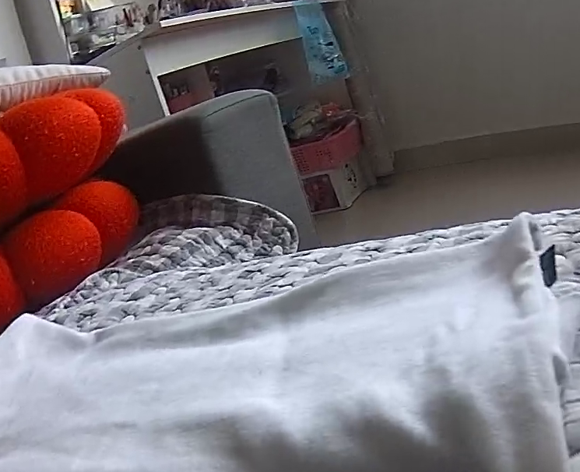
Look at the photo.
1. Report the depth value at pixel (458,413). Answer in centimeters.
16.3 centimeters
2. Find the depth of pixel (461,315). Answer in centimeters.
22.6 centimeters
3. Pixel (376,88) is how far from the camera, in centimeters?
218.8 centimeters
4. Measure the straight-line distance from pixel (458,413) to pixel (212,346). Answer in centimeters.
17.5 centimeters
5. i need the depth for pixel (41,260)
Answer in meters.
0.612 meters
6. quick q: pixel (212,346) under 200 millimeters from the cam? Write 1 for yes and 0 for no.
0
